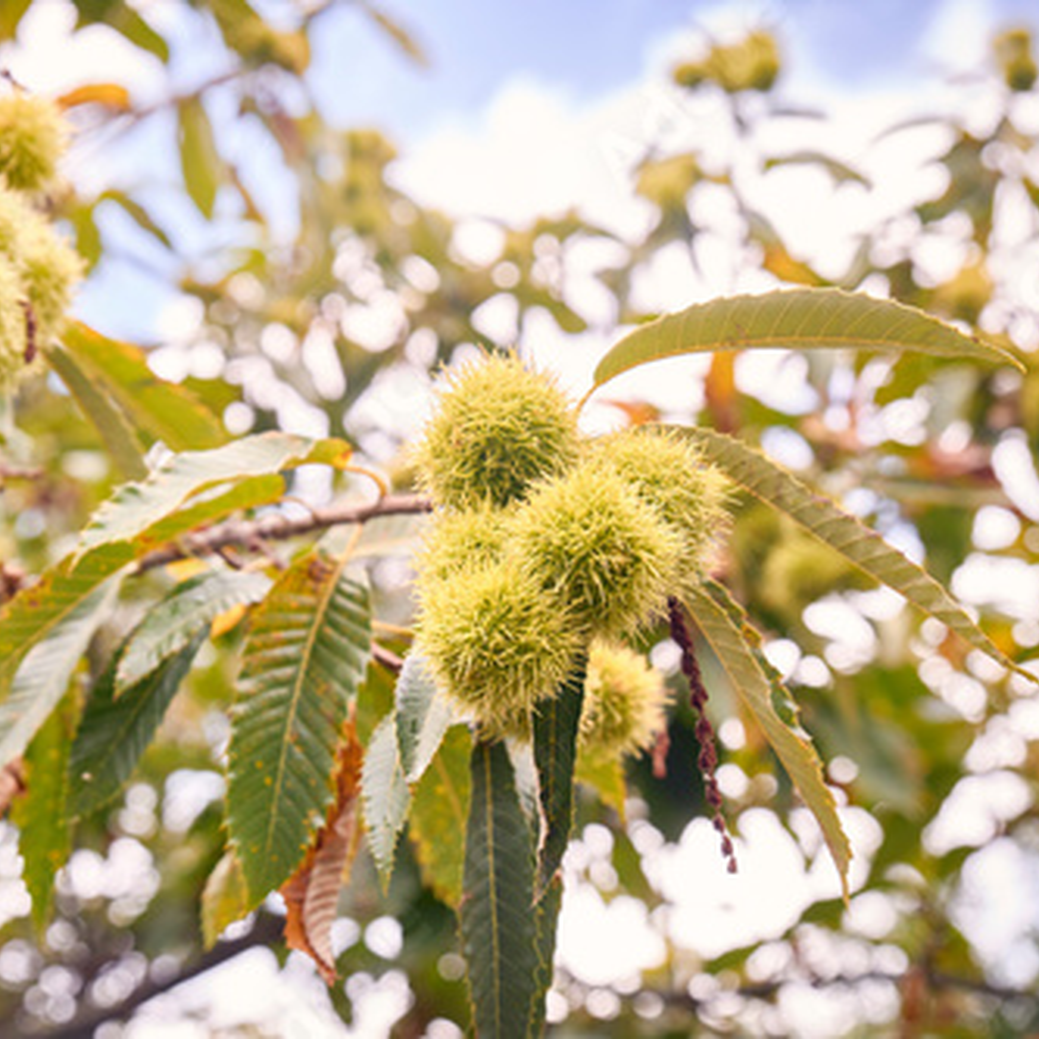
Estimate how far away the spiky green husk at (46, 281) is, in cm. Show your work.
Endpoints: (31, 219), (60, 331)
Actual size ≈ 4.1 cm
Size in the image = √((60 − 31)² + (331 − 219)²) = 116 px
Focal length ≈ 1750 px
Distance from the camera = focal length × actual size ÷ size in the image = 1750 × 4.1 ÷ 116 = 61.9 cm
